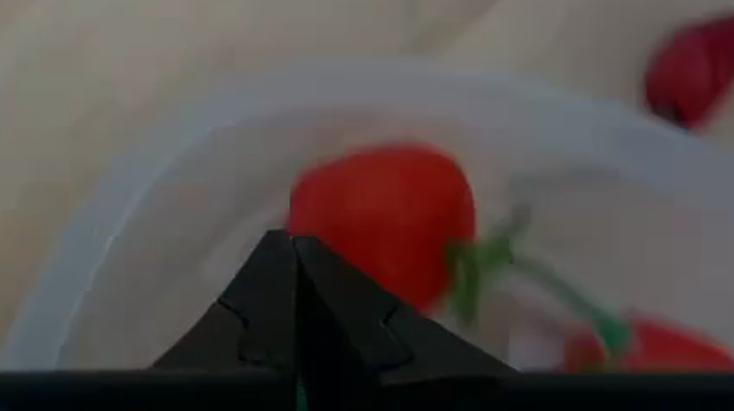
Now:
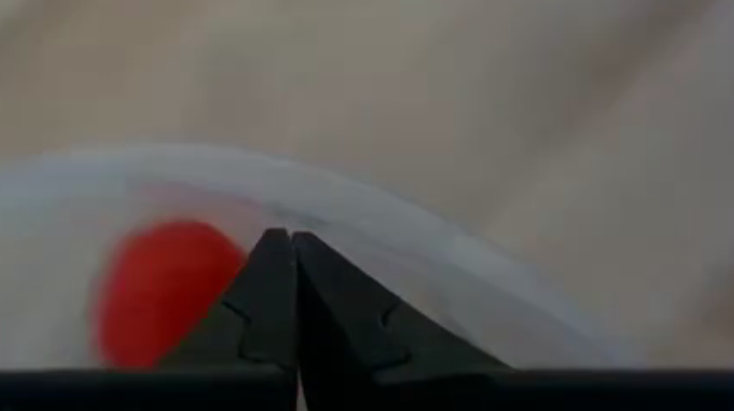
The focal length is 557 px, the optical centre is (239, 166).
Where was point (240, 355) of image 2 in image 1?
on the gripper
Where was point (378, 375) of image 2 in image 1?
on the gripper
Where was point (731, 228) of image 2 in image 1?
out of view
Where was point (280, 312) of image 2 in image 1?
on the gripper
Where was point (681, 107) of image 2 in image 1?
out of view
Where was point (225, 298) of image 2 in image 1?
on the gripper
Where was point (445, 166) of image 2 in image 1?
out of view
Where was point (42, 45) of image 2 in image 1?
out of view
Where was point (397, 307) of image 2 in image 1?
on the gripper
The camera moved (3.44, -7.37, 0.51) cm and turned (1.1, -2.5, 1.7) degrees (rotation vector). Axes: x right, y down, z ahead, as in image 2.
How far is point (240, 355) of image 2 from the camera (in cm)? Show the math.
Match in image 1: it moves with the camera, so can't triangulate
Depth by eye ≈ 6.1 cm
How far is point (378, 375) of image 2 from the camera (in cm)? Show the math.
Match in image 1: it moves with the camera, so can't triangulate
Depth by eye ≈ 5.8 cm
